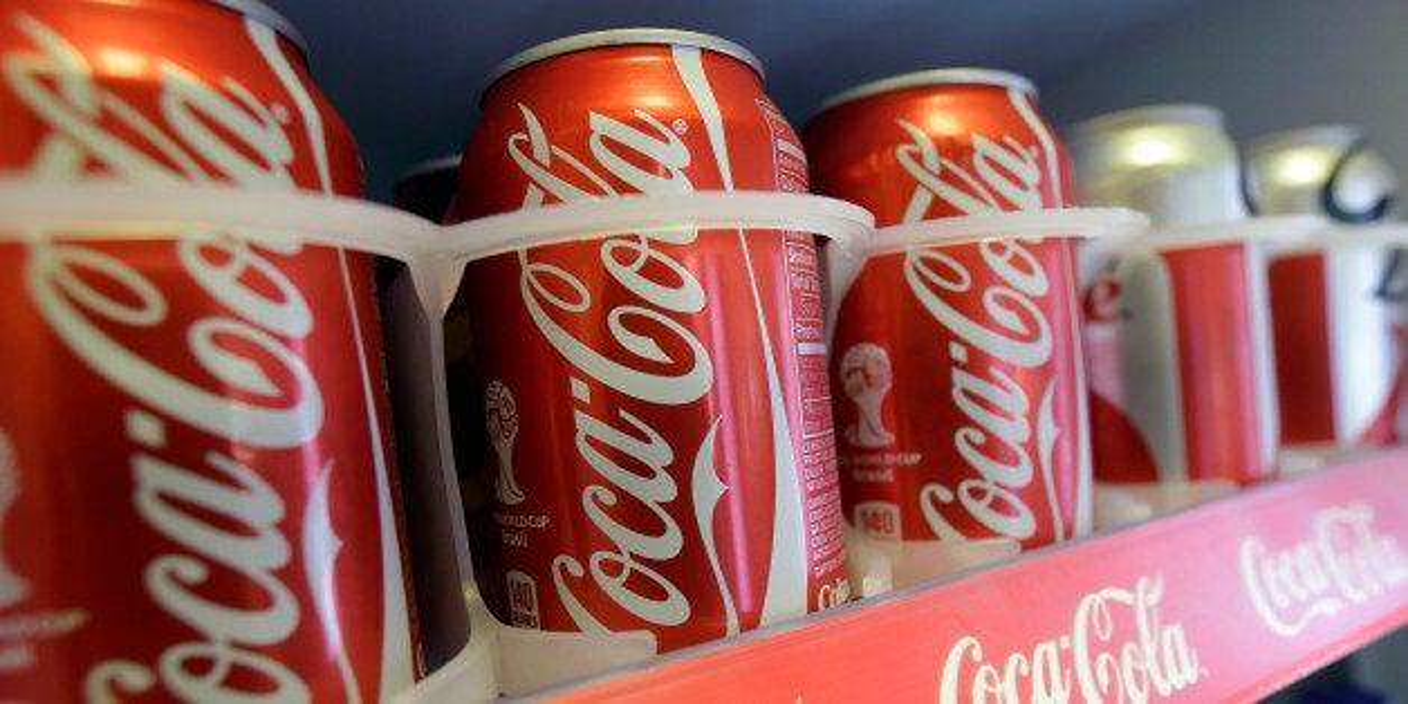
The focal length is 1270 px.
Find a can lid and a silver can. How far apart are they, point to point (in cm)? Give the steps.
Can lid: at (624, 43), depth: about 26.7 cm
Silver can: at (1160, 164), depth: about 38.7 cm
Offset across the image: about 15.6 cm
Depth offset = 38.7 - 26.7 = 12.0 cm
Total distance = sqrt(offset across the image^2 + depth offset^2) = sqrt(15.6^2 + 12.0^2) = 19.7 cm
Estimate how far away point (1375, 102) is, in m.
0.508
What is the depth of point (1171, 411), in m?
0.381
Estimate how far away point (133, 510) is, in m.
0.198
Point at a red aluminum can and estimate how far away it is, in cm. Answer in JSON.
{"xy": [649, 353], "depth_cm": 24.6}
